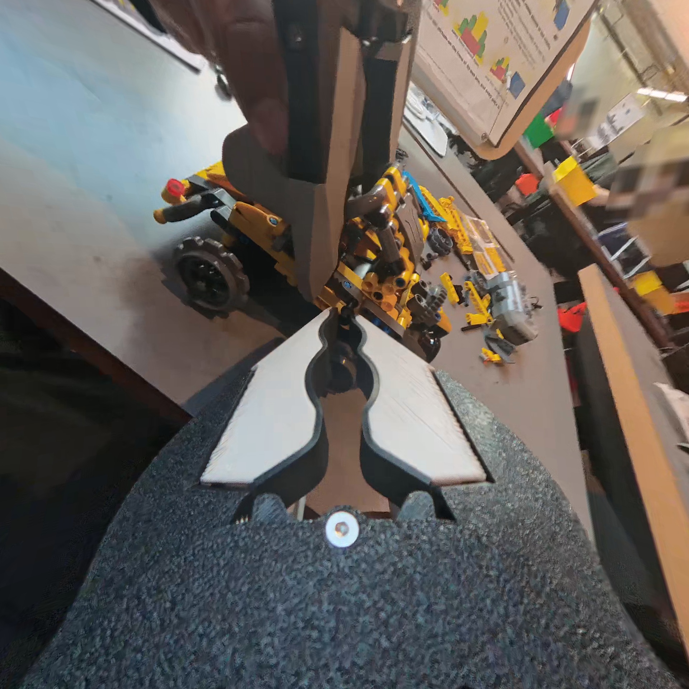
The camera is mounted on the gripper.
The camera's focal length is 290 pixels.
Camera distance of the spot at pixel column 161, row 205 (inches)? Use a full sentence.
The depth of the spot at pixel column 161, row 205 is 6.7 in.
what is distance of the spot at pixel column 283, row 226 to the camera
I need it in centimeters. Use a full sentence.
From the viewpoint of this photo, the spot at pixel column 283, row 226 is 13.8 cm away.
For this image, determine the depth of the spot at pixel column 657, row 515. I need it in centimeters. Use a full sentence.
The camera is separated from the spot at pixel column 657, row 515 by 28.8 cm.
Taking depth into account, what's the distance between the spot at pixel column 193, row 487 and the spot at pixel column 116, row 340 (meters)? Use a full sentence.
From the spot at pixel column 193, row 487 to the spot at pixel column 116, row 340 it is 0.103 m.
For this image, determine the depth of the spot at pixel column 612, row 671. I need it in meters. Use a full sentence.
The depth of the spot at pixel column 612, row 671 is 0.038 m.
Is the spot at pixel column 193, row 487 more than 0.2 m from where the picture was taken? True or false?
False
